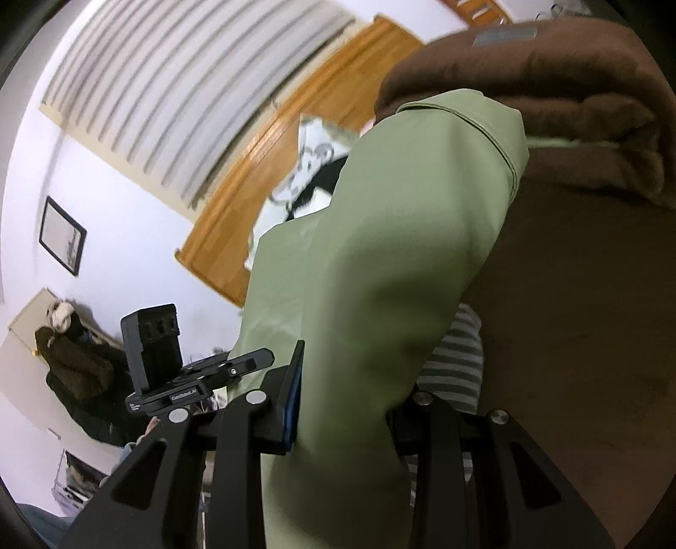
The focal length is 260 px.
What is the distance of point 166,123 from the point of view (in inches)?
29.44

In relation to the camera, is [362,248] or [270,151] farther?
[270,151]

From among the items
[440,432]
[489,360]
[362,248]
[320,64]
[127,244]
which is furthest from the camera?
[127,244]

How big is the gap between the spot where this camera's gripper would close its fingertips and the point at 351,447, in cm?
5.8

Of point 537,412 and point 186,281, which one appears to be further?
point 186,281

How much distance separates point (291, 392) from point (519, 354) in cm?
30.3

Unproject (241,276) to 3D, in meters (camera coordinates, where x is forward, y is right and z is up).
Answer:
(1.020, -0.389, 0.014)

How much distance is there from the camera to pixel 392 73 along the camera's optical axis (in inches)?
20.28

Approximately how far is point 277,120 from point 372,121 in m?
0.344

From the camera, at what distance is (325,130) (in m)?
0.799

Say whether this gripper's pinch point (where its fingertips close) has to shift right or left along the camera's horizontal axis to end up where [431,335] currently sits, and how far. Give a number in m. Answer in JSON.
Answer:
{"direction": "right", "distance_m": 0.032}

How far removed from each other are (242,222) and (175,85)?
0.689 meters

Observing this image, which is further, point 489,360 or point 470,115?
point 489,360

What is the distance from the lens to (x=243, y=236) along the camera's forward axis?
0.964m

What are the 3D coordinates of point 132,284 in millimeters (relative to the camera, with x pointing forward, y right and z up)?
(1058, -1059, -24)

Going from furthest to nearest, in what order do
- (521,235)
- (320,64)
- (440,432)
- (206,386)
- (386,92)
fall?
(320,64) > (386,92) > (521,235) > (206,386) > (440,432)

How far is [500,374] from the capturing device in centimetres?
26.6

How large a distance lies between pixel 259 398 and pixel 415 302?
0.203 feet

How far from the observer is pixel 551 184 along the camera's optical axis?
290mm

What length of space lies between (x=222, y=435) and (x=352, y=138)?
0.931 m

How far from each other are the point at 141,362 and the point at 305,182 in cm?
75.0

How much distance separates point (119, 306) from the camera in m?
1.101

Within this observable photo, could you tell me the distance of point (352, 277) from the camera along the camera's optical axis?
3.36 inches

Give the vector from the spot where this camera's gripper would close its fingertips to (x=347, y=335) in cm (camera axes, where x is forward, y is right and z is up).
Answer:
(-4.7, 0.2, 1.9)

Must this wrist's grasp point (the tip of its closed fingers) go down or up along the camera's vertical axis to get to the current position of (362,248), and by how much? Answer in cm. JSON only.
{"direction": "up", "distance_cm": 4.7}

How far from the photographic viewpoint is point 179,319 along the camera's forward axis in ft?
3.938

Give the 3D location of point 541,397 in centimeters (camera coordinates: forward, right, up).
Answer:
(20.7, 23.4, -13.4)
